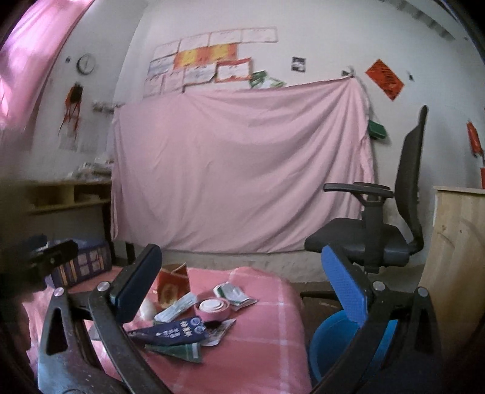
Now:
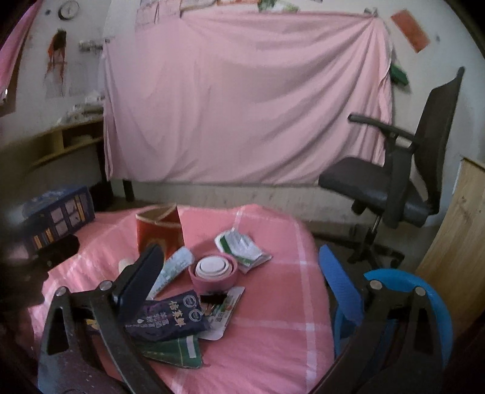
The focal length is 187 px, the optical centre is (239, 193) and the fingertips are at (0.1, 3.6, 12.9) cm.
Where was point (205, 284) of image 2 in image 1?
[206, 314]
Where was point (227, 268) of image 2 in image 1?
[222, 305]
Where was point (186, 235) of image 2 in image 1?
[191, 286]
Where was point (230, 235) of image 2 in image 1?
[225, 286]
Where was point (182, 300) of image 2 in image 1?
[190, 321]
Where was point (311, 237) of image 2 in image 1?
[290, 288]
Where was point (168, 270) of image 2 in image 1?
[179, 306]
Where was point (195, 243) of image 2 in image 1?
[198, 293]
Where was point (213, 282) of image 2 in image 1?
[212, 313]
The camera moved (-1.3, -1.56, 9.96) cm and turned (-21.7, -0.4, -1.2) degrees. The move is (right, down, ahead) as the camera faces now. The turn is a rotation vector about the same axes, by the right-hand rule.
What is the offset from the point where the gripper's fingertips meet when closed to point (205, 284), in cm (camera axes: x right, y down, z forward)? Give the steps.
In image 1: (206, 314)
Lens distortion: too large to triangulate
Estimated depth: about 17.8 cm
Right of the camera: about -3.6 cm
Down from the camera: about 9.6 cm
Offset = (right, down, depth) - fingertips = (-3.6, 9.6, 17.8) - (0.1, 3.6, 12.9) = (-3.7, 6.0, 4.9) cm
Between the fingers? no
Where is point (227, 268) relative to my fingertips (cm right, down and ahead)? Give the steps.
In image 1: (222, 305)
Lens distortion: too large to triangulate
Estimated depth: about 20.0 cm
Right of the camera: about -1.3 cm
Down from the camera: about 8.6 cm
Offset = (right, down, depth) - fingertips = (-1.3, 8.6, 20.0) - (0.1, 3.6, 12.9) = (-1.4, 5.0, 7.1) cm
Between the fingers? no
